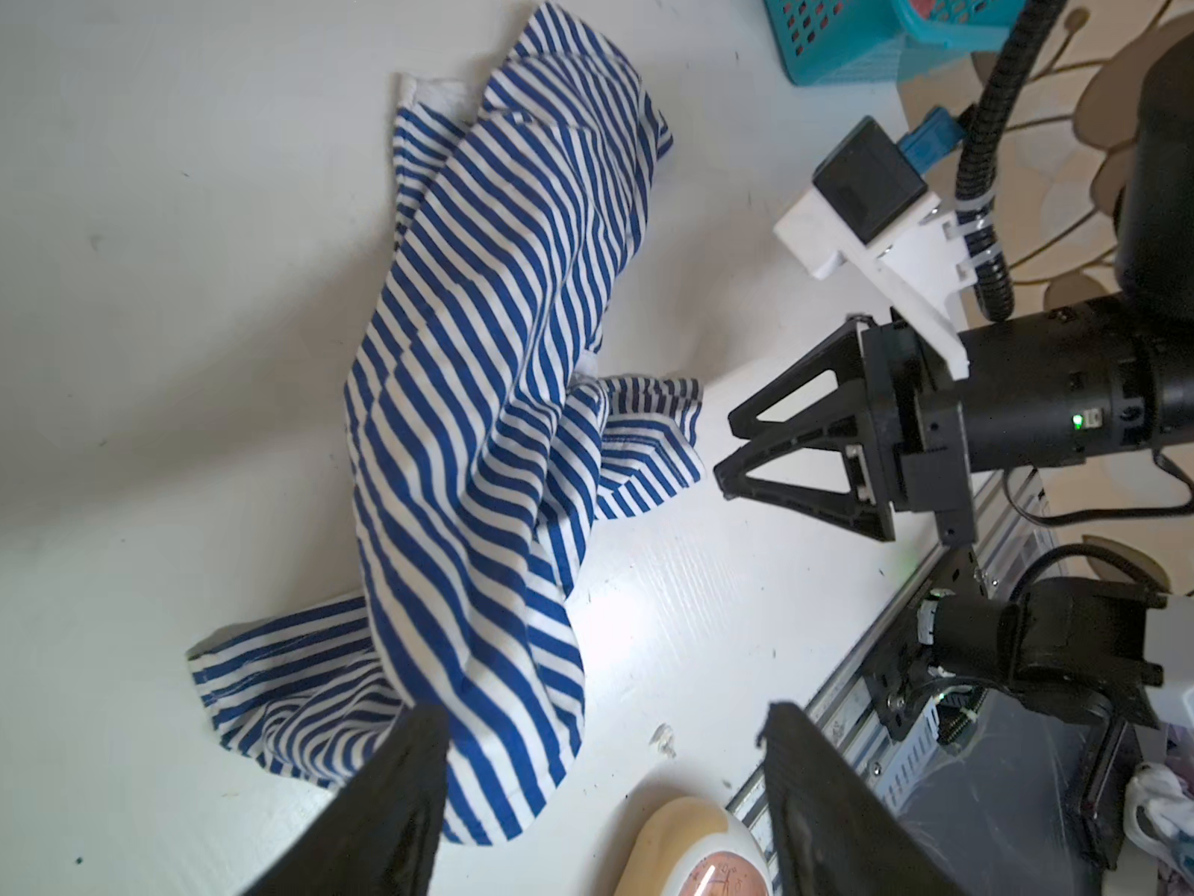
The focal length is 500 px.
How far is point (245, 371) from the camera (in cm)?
21.1
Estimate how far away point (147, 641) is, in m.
0.188
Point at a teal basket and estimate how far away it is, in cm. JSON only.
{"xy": [841, 39], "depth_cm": 37.3}
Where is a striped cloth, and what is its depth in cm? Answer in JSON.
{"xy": [502, 449], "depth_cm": 18.9}
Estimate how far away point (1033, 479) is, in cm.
60.2
